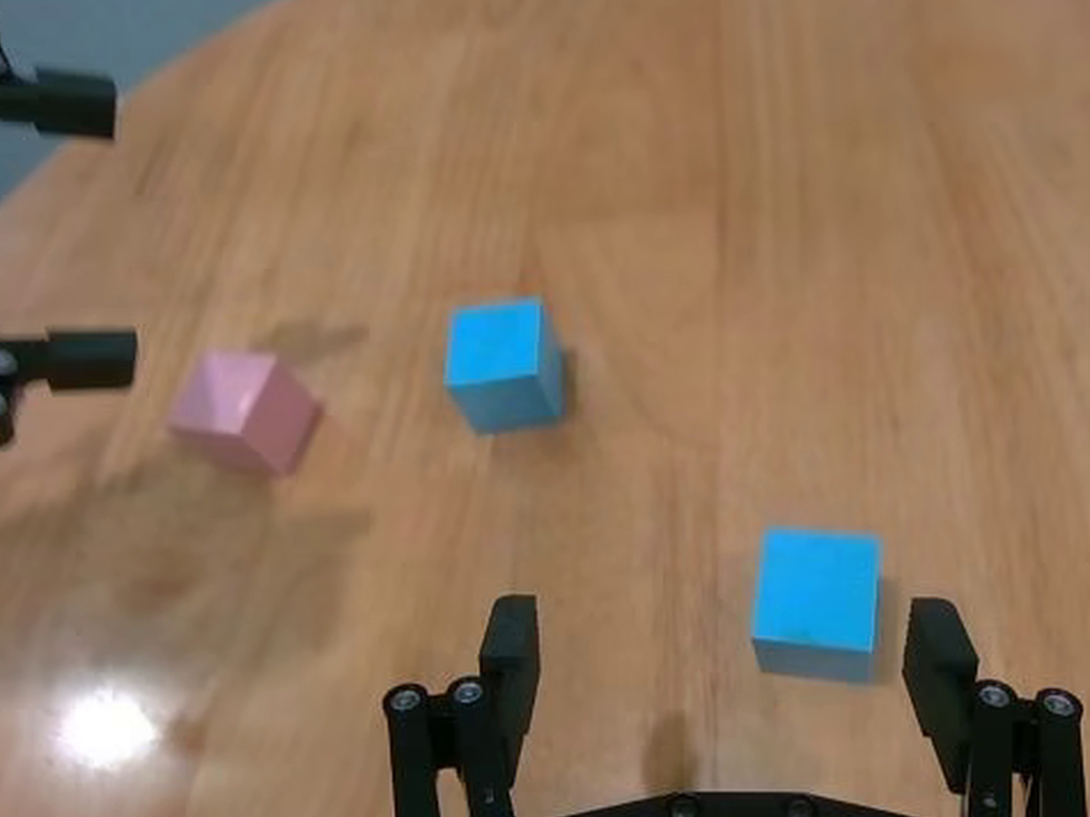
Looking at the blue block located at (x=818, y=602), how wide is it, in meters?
0.031 meters
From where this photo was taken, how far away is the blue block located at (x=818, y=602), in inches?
8.8 inches
